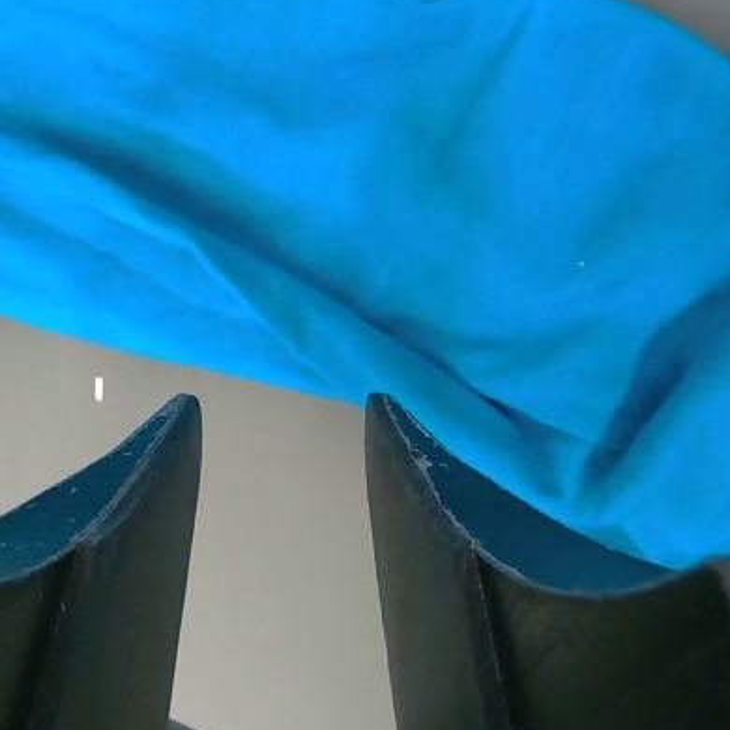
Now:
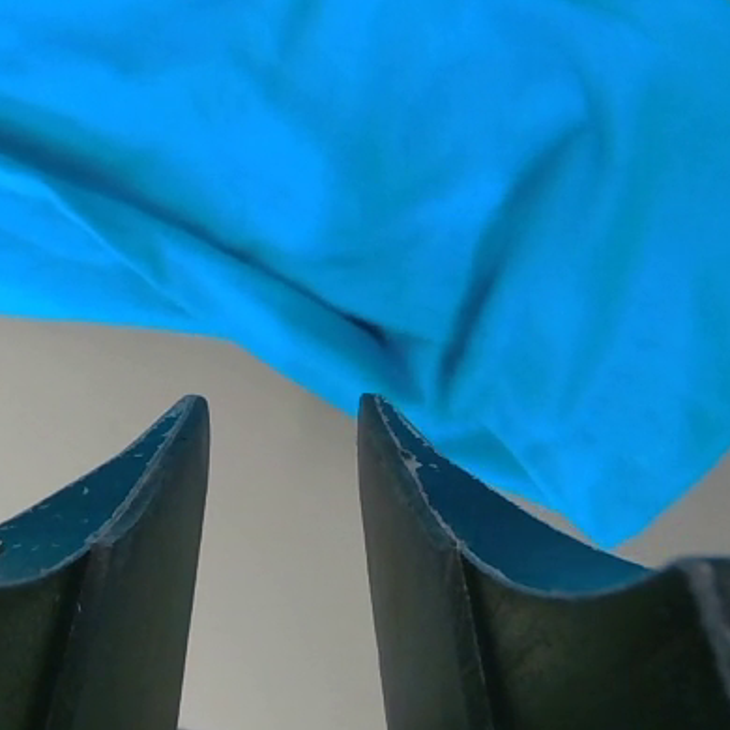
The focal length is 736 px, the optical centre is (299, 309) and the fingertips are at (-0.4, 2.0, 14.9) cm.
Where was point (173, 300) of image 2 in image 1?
[307, 363]
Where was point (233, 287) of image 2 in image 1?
[372, 357]
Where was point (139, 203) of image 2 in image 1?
[282, 261]
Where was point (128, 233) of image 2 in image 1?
[267, 290]
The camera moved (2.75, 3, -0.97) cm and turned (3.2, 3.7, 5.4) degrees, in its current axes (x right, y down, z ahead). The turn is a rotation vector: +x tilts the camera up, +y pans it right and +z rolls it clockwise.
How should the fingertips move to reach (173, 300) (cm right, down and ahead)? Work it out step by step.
In image 1: (307, 363)
Lens distortion: small
With the camera's turn undone = (307, 363) rotated by (-3.2, -3.7, -5.4) degrees = (266, 406)
Shift in y = 406 - 300 = 106 px
Pixels from centre = 406 - 309 = 97 px
Depth = (focal length * move down - pixels from centre * move ahead) / shift = (736 * 3 - 97 * (-0.97)) / 106 = (2208 - (-94.09)) / 106 = 2302.09 / 106 = 21.7 cm
Right of the camera = (x - centre x) * depth / focal length = (173 - 299) * 21.7 / 736 = -3.7 cm
Down from the camera = (y - centre y) * depth / focal length = (300 - 309) * 21.7 / 736 = -0.3 cm
Offset = (right, down, depth) - fingertips = (-3.7, -0.3, 21.7) - (-0.4, 2.0, 14.9) = (-3.3, -2.3, 6.8) cm
Is that point where the fingertips would close? no
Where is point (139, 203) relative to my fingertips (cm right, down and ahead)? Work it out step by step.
In image 1: (282, 261)
Lens distortion: small
With the camera's turn undone = (282, 261) rotated by (-3.2, -3.7, -5.4) degrees = (232, 306)
Shift in y = 306 - 203 = 103 px
Pixels from centre = 306 - 309 = -3 px
Depth = (focal length * move down - pixels from centre * move ahead) / shift = (736 * 3 - (-3) * (-0.97)) / 103 = (2208 - 2.91) / 103 = 2205.09 / 103 = 21.4 cm
Right of the camera = (x - centre x) * depth / focal length = (139 - 299) * 21.4 / 736 = -4.7 cm
Down from the camera = (y - centre y) * depth / focal length = (203 - 309) * 21.4 / 736 = -3.1 cm
Offset = (right, down, depth) - fingertips = (-4.7, -3.1, 21.4) - (-0.4, 2.0, 14.9) = (-4.3, -5.1, 6.5) cm
Is that point where the fingertips would close? no
